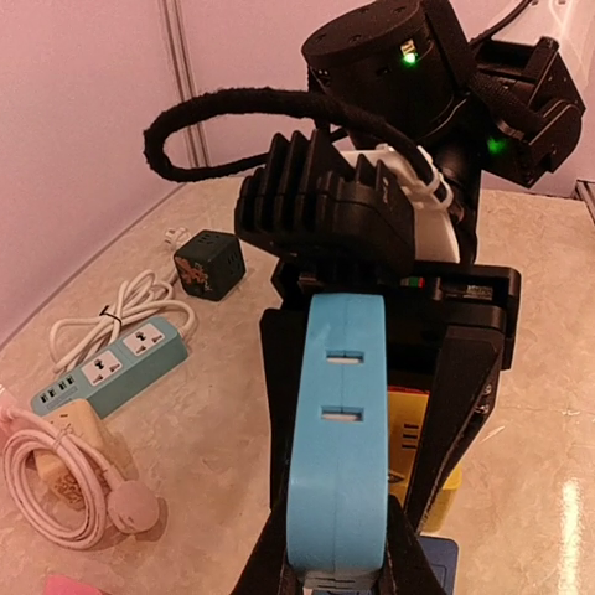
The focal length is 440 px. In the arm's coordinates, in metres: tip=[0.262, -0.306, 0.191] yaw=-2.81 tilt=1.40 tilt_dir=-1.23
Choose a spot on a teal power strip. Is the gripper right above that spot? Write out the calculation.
Teal power strip: pixel (150, 350)
Spot straight below the gripper: (332, 515)
Error right in the picture ≈ -0.177 m
Error up in the picture ≈ 0.232 m
Picture right, in the arm's axes = (cos(yaw), sin(yaw)) = (cos(-2.81), sin(-2.81)) = (-0.946, -0.326)
Picture up, in the arm's axes = (-sin(yaw), cos(yaw)) = (0.326, -0.946)
Move = error right × picture right + error up × picture up = -0.177 × (-0.946, -0.326) + 0.232 × (0.326, -0.946) = (0.243, -0.162) m
New position = tip + move = (0.262, -0.306) + (0.243, -0.162) = (0.505, -0.468) m
Distance to move = √(0.243² + (-0.162)²) = 0.292 m
Lined up (within 0.02 m)? 0.292 ≥ 0.02, so no
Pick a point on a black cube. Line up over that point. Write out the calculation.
Black cube: pixel (211, 267)
Spot straight below the gripper: (332, 515)
Error right in the picture ≈ -0.134 m
Error up in the picture ≈ 0.339 m
Picture right, in the arm's axes = (cos(yaw), sin(yaw)) = (cos(-2.81), sin(-2.81)) = (-0.946, -0.326)
Picture up, in the arm's axes = (-sin(yaw), cos(yaw)) = (0.326, -0.946)
Move = error right × picture right + error up × picture up = -0.134 × (-0.946, -0.326) + 0.339 × (0.326, -0.946) = (0.237, -0.277) m
New position = tip + move = (0.262, -0.306) + (0.237, -0.277) = (0.499, -0.583) m
Distance to move = √(0.237² + (-0.277)²) = 0.365 m
Already lined up (within 0.02 m)? 0.365 ≥ 0.02, so no
